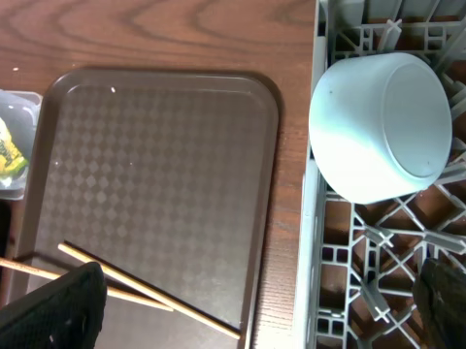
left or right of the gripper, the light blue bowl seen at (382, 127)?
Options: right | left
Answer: right
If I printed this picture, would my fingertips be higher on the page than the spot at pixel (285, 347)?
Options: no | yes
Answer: yes
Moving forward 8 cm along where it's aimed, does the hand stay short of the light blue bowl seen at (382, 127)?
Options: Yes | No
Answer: Yes
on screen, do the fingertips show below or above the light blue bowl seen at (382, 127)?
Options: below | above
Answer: below
